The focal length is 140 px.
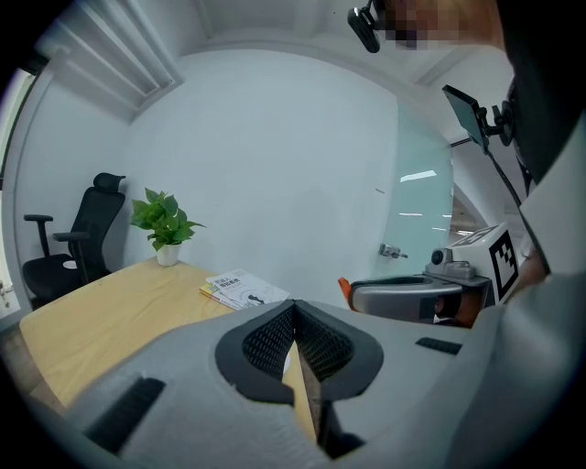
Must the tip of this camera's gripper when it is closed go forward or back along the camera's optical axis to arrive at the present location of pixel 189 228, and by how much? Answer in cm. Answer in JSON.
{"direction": "forward", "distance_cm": 43.1}

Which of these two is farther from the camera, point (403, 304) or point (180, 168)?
point (180, 168)

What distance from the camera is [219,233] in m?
0.833

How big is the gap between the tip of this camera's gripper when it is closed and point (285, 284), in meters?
0.840

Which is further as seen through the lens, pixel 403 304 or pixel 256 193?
pixel 256 193

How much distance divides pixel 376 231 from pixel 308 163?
67.2 cm

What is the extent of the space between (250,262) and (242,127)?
91.2cm

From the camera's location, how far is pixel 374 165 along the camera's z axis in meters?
0.862

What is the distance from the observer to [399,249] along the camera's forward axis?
0.827 m

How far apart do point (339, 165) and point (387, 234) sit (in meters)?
0.594

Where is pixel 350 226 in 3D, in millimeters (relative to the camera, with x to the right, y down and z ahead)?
(389, -42, 890)

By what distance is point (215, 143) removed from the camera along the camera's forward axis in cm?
77.1

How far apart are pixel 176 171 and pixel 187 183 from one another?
0.476 ft

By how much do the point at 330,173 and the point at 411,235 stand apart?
0.810m

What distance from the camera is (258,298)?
44.3cm

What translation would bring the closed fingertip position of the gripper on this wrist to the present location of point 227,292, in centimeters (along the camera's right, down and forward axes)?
(-22.2, 14.4, 30.2)

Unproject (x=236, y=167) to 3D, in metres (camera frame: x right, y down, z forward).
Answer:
(-0.357, -0.422, 0.803)

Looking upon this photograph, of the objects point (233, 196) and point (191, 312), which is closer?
point (191, 312)

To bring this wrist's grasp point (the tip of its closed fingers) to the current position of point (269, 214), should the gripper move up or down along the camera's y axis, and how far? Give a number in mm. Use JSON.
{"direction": "up", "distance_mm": 166}

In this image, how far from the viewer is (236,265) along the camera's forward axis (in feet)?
2.819

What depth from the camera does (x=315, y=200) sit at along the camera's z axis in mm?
859

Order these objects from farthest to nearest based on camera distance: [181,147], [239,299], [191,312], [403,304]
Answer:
[181,147], [239,299], [191,312], [403,304]

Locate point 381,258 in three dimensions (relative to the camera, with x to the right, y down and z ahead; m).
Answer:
(0.639, 0.186, 0.887)

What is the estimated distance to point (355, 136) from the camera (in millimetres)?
830

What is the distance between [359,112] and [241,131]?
0.899 metres

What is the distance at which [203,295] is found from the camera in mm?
386

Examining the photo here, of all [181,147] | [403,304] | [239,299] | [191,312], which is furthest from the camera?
[181,147]
